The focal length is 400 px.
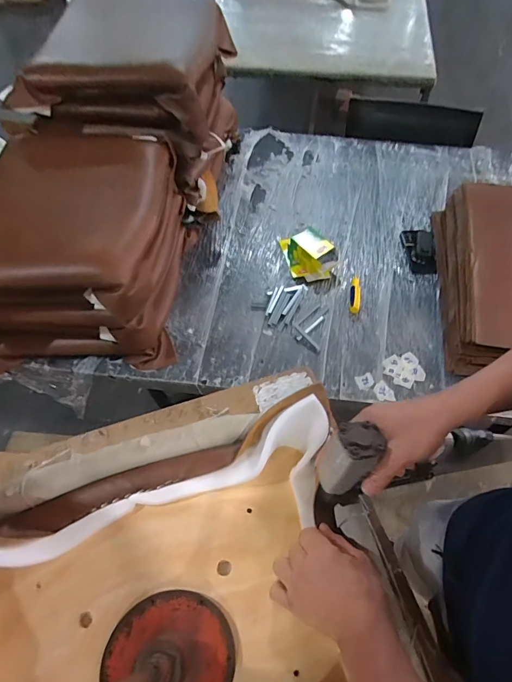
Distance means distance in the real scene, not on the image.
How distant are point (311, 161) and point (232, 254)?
48.7cm

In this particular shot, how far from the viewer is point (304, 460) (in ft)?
1.727

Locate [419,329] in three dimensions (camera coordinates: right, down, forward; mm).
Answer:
(452, -26, 1059)

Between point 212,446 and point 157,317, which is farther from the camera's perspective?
point 157,317

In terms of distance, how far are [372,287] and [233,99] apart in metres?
1.610

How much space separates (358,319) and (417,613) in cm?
75.8

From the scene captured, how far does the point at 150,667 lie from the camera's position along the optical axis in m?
0.353

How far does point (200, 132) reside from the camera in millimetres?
1113

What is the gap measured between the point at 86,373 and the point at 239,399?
56.5 cm

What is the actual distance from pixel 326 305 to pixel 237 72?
5.061 ft

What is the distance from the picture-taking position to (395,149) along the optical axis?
1448 mm

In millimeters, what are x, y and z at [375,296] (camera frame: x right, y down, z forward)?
(346, -118, 1129)

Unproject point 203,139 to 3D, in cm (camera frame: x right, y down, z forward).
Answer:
(-12.5, -50.6, 112.1)

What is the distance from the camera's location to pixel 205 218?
130.9cm

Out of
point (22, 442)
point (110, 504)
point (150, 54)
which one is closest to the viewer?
point (110, 504)

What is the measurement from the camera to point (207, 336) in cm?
108.9

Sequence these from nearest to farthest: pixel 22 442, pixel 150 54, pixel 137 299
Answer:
pixel 137 299, pixel 150 54, pixel 22 442

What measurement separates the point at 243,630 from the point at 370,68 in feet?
7.412

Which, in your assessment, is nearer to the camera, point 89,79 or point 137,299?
point 137,299

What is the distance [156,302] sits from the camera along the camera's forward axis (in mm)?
1060

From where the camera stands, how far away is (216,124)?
1424 millimetres

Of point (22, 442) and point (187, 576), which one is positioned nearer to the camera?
point (187, 576)

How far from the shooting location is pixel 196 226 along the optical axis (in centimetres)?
130.3
